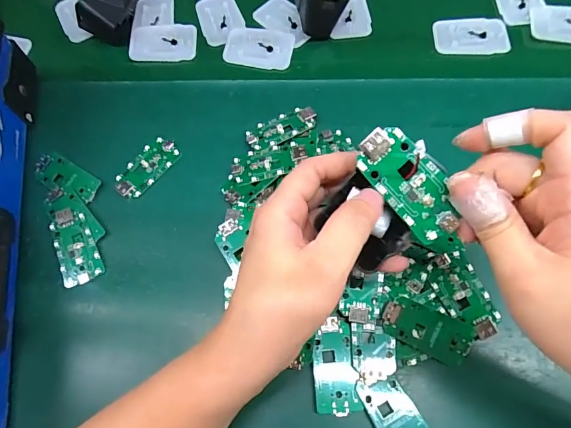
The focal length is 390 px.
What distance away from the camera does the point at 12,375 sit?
278 millimetres

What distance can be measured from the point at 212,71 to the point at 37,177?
19.2 cm

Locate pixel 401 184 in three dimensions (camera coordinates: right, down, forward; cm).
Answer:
(6.0, -1.5, 20.4)

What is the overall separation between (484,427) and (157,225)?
27.9 centimetres

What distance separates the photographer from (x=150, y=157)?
1.126ft

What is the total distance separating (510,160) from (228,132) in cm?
23.0

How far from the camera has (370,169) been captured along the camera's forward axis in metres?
0.203

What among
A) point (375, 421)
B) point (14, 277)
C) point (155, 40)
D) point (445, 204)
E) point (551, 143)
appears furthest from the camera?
point (155, 40)

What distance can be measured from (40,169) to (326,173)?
0.270 m

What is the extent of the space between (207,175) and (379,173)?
0.177 meters

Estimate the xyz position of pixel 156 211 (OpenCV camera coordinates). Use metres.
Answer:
(-0.110, -0.003, 0.325)

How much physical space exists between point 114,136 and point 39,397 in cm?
22.4

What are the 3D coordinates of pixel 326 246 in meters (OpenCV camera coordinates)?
(0.019, 0.015, 0.180)

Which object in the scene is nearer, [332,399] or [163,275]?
[332,399]

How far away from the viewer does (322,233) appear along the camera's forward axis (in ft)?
0.603

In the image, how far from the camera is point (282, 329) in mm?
174

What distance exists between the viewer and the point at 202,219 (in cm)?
31.9

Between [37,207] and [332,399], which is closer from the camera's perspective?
[332,399]

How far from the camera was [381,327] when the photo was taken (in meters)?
0.280

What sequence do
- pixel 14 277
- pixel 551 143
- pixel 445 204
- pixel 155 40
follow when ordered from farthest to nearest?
pixel 155 40
pixel 14 277
pixel 445 204
pixel 551 143

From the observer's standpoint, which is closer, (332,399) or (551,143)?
(551,143)

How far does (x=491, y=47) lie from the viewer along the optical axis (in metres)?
0.389

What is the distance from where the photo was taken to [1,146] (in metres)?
0.305
